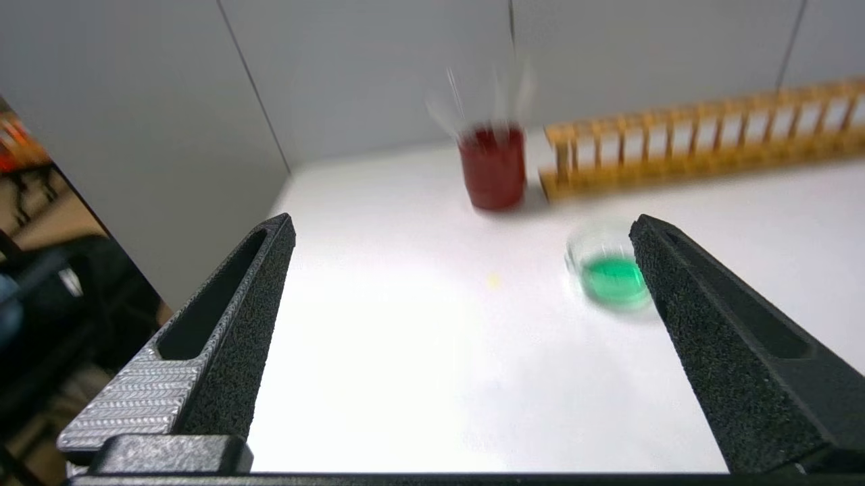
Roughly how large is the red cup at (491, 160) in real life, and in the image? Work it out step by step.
Real size ≈ 10.8 cm
Edges: (490, 126), (493, 210)
Apparent size = √((493 - 490)² + (210 - 126)²) = 84 px
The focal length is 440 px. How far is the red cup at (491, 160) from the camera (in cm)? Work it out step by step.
Distance from the camera = focal length · real size / apparent size = 440 · 10.8 / 84 = 56.6 cm
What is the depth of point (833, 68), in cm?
64.8
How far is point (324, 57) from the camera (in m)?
0.657
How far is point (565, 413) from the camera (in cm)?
33.1
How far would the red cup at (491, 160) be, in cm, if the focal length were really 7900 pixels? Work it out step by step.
Distance from the camera = focal length · real size / apparent size = 7900 · 10.8 / 84 = 1015.7 cm
